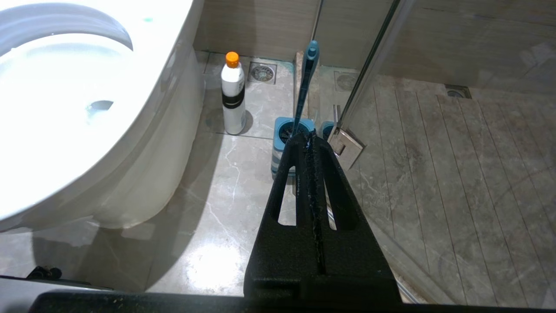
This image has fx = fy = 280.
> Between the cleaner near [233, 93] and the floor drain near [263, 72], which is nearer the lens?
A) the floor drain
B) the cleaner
B
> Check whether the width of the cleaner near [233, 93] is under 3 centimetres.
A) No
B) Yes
A
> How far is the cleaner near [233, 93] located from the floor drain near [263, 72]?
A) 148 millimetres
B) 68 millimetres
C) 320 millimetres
C
